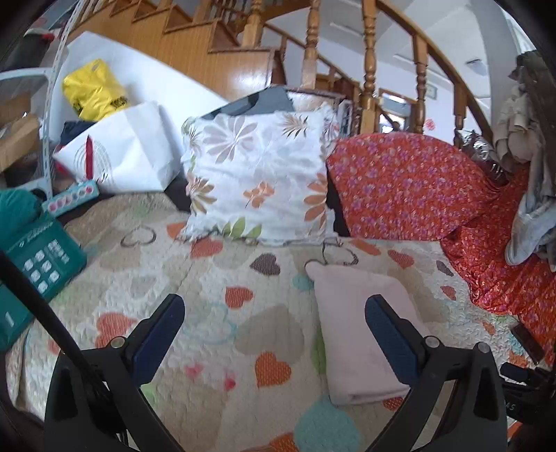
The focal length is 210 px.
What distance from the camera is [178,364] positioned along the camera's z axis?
0.239 m

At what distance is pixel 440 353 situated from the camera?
0.050 metres

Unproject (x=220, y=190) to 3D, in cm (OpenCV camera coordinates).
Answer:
(-15.1, -12.0, 57.2)

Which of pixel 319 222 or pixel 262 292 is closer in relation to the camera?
pixel 262 292

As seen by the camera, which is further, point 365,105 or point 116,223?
point 365,105

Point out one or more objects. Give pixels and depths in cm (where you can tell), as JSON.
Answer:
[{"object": "yellow bag", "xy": [94, 90]}, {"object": "floral cushion", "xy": [257, 174], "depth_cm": 56.1}, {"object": "white bag", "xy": [129, 150], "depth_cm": 54.2}, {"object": "quilt", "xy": [209, 296], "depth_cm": 39.1}]

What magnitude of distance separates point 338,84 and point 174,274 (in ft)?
7.371

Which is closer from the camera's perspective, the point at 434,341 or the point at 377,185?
the point at 434,341

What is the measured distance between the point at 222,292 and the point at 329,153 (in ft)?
1.590

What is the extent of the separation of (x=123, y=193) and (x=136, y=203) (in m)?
0.063

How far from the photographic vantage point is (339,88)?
5.700ft

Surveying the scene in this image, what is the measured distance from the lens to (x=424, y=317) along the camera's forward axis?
0.362m

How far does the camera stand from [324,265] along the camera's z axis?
47.7 cm

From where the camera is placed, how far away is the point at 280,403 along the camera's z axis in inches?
8.39

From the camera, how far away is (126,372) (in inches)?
1.74

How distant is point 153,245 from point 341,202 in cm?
56.9

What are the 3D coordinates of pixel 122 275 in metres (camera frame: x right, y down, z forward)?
(-0.334, 0.092, 0.375)

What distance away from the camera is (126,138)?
52.0 cm
